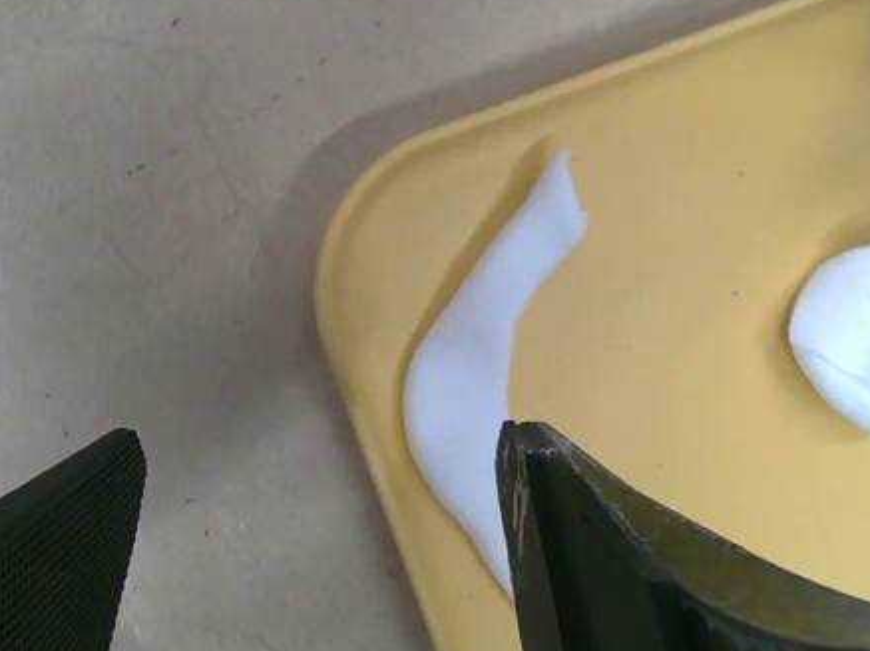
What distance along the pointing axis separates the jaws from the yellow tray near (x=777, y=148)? Estimated 0.087 meters.
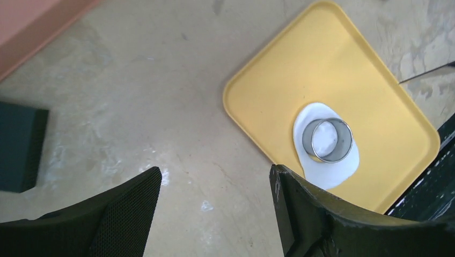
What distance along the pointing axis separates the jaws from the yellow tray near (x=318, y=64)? Estimated 0.212 meters.
